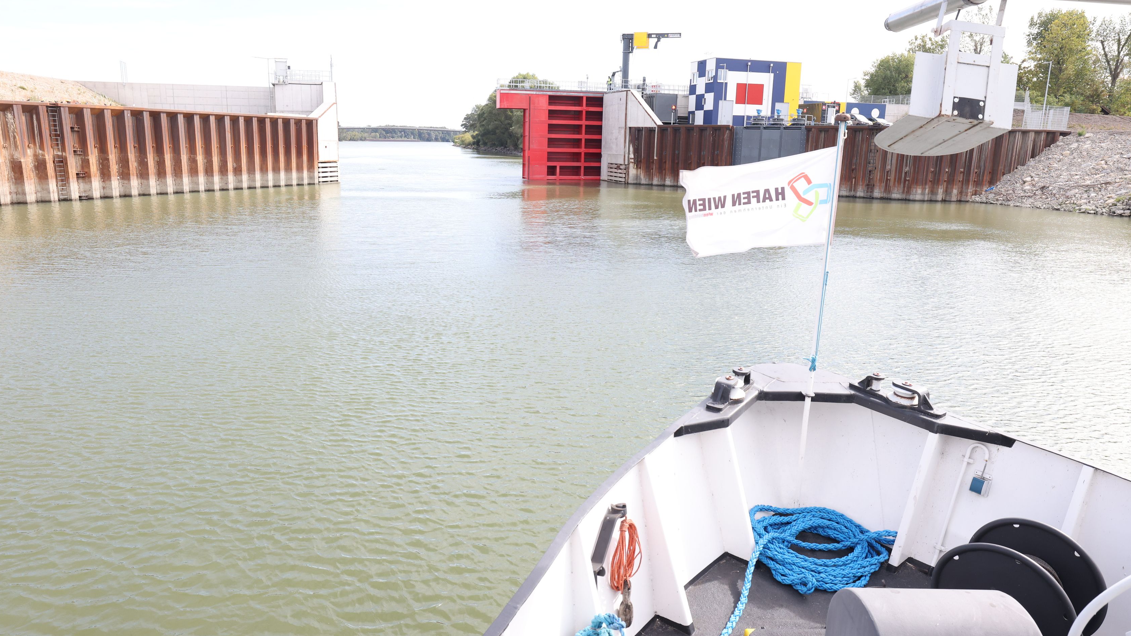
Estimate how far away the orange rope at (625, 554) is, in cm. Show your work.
Opposite edges: (631, 520), (613, 590)
Actual span ≈ 37.8 cm
Span in pixels = √((631 - 613)² + (590 - 520)²) = 72 px
Focal length ≈ 730 px
Distance from the camera = focal length · actual span / span in pixels = 730 · 37.8 / 72 = 383.2 cm
